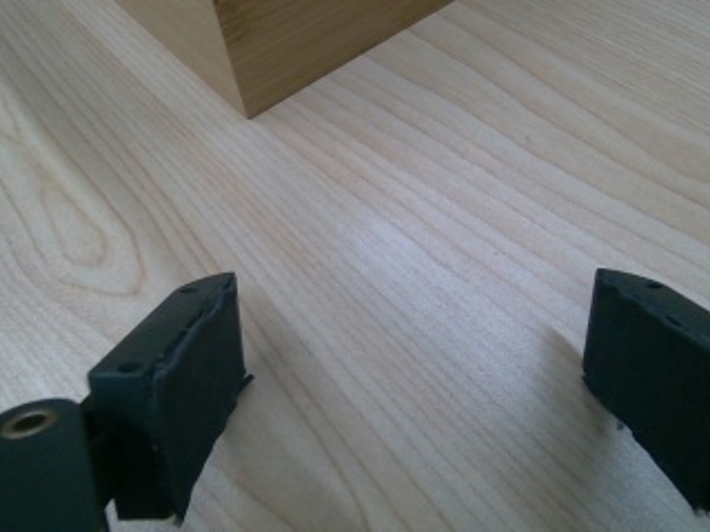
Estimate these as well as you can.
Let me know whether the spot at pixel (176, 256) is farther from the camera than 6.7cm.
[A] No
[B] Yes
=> [B] Yes
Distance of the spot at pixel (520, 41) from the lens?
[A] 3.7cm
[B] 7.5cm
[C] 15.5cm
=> [C] 15.5cm
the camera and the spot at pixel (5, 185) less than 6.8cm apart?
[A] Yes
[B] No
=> [B] No
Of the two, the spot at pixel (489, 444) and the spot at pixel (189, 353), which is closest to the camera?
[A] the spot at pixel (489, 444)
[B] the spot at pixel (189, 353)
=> [B] the spot at pixel (189, 353)
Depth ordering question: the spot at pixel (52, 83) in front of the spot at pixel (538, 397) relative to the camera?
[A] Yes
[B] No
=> [B] No
